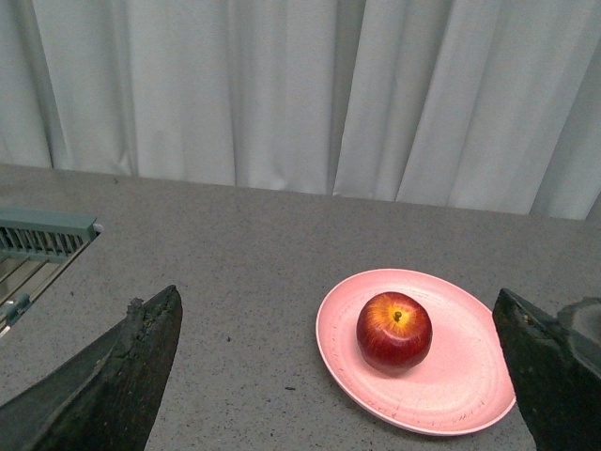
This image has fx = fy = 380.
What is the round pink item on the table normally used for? Serving or holding food
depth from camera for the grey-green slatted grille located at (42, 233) Approximately 63.7 centimeters.
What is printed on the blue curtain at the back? The curtain at the back is a plain pale grey-white, not blue, and has no print on it.
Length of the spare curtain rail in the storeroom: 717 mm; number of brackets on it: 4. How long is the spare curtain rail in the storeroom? 717 mm
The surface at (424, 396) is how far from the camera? It's about 38.6 centimeters away.
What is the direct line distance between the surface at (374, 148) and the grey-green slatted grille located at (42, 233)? My estimate is 60.2 centimeters.
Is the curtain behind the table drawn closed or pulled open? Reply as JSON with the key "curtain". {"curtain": "closed"}
